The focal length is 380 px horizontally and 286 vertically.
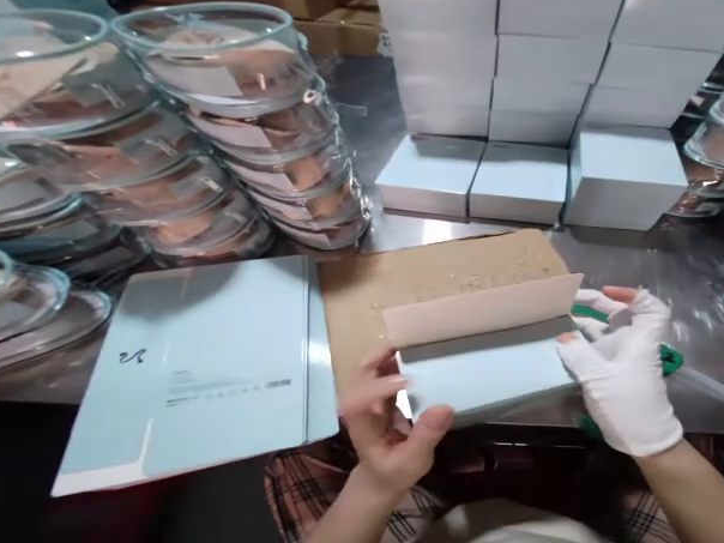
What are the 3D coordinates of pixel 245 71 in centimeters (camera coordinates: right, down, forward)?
(-9.0, -22.3, 37.1)

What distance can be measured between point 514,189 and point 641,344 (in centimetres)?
38.9

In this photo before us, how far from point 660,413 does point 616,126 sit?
0.518m

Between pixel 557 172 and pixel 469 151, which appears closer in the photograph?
pixel 557 172

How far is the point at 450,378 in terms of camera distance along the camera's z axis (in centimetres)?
25.1

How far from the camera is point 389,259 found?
560 mm

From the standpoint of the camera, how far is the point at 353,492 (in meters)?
0.298

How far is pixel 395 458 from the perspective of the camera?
0.254 m

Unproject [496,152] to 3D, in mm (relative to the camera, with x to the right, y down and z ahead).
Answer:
(215, -260, 592)

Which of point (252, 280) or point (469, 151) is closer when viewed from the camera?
point (252, 280)

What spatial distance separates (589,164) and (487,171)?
0.533 feet

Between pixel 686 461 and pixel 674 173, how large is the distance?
0.438 meters

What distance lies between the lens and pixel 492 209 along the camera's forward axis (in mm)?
550

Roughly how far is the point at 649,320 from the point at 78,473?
1.675ft

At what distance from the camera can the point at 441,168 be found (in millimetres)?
582

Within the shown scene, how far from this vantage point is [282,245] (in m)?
0.659

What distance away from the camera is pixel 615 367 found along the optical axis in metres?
0.210

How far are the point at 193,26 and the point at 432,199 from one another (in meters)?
0.329

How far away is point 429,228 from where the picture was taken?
9.782 ft

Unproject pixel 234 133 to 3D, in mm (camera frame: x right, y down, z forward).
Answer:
(-114, -177, 428)
